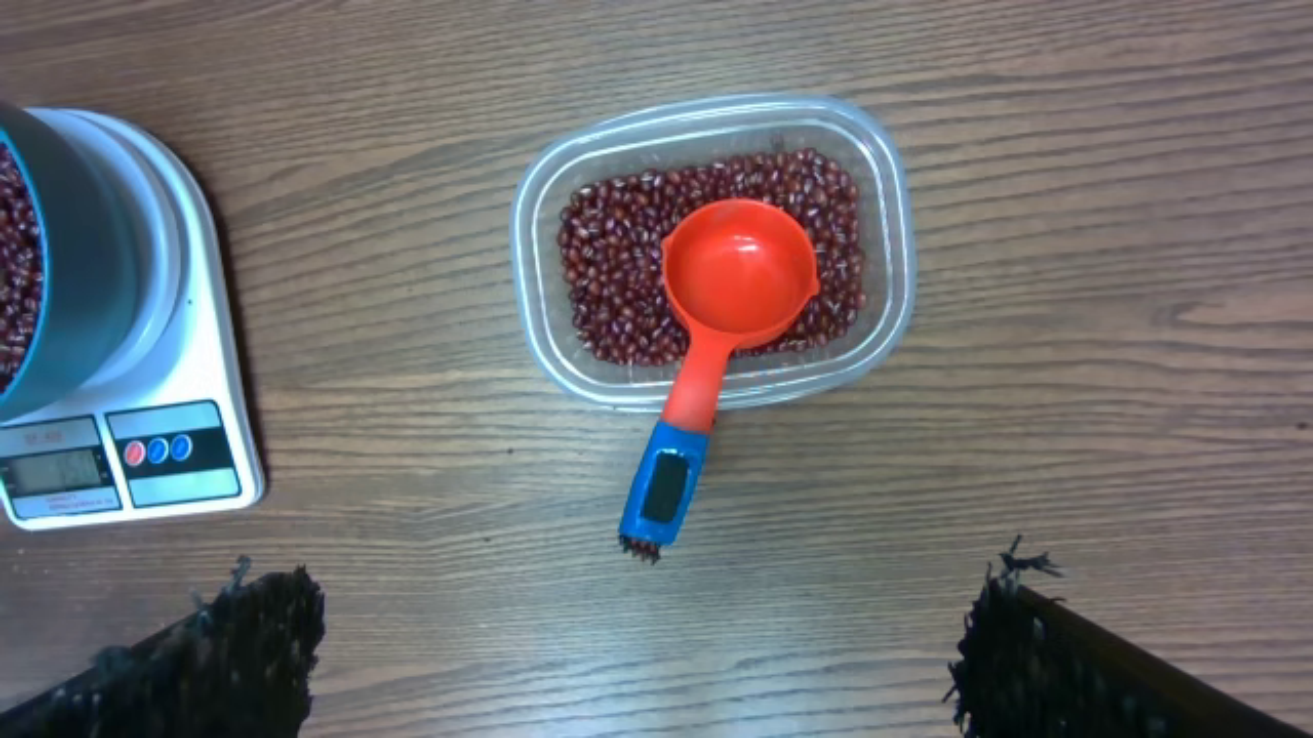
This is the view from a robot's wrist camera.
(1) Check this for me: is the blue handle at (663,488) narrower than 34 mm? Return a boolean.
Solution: True
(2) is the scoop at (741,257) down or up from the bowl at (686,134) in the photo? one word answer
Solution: Down
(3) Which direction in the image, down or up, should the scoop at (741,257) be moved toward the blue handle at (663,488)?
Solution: Down
